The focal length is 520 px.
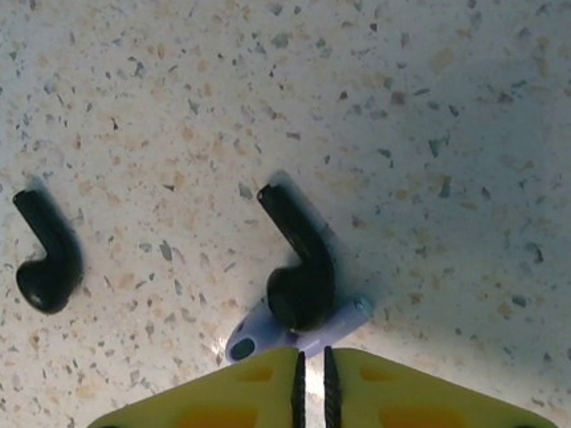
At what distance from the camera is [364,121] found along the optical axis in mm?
110

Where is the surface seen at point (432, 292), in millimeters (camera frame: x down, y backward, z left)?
(17, -111, -31)

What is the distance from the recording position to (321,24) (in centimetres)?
10.9

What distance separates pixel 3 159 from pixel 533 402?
14.4 centimetres

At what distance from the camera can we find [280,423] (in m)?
0.07

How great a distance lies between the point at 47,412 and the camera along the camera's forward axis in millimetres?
152

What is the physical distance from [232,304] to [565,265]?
2.91 inches

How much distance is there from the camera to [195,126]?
0.12 metres

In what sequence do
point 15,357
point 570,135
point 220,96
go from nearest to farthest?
1. point 570,135
2. point 220,96
3. point 15,357

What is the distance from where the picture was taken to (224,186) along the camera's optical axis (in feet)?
0.40

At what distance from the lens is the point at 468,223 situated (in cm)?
10.6

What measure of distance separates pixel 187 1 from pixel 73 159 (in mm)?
51

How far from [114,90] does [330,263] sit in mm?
68

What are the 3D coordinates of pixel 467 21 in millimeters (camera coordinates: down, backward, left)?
(-38, -100, -36)

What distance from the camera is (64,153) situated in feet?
0.45

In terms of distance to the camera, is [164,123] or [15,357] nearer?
[164,123]

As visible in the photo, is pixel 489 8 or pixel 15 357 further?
pixel 15 357

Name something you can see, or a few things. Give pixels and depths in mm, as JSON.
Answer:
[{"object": "lavender earbud", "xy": [259, 331], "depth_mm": 113}, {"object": "black earbud", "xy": [298, 261], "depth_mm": 120}]
